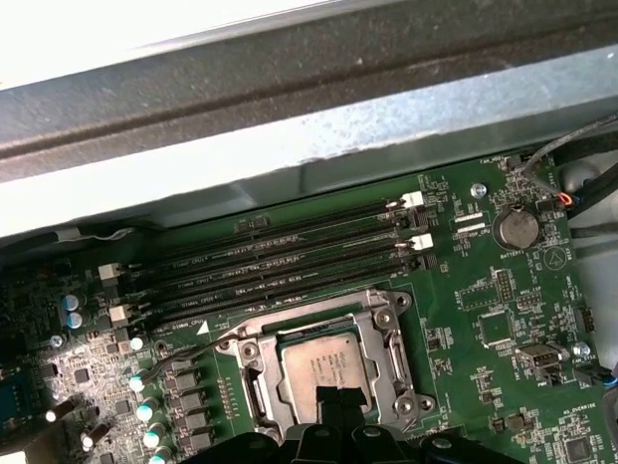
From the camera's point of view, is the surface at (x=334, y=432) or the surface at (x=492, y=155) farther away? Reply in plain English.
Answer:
Looks like the surface at (x=492, y=155).
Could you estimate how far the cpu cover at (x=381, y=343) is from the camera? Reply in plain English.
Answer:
That's 195 mm.
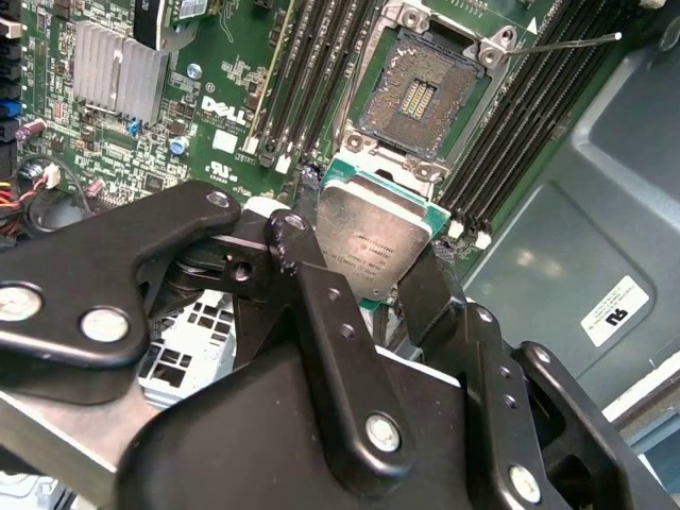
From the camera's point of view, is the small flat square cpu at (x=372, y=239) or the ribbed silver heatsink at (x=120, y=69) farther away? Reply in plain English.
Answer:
Looks like the ribbed silver heatsink.
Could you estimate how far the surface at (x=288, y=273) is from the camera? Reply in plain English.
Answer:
That's 96 mm.
